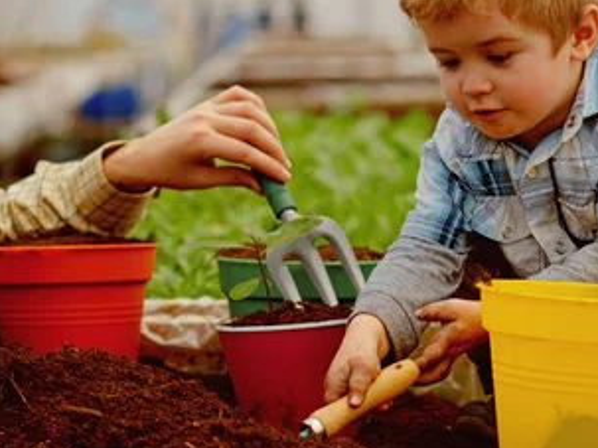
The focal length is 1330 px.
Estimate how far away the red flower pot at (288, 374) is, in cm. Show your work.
Edges: (216, 329), (345, 329)
Real size: about 21.7 cm
Apparent size = 345 - 216 = 129 px
Depth = focal length * real size / apparent size = 1330 * 21.7 / 129 = 223.7 cm
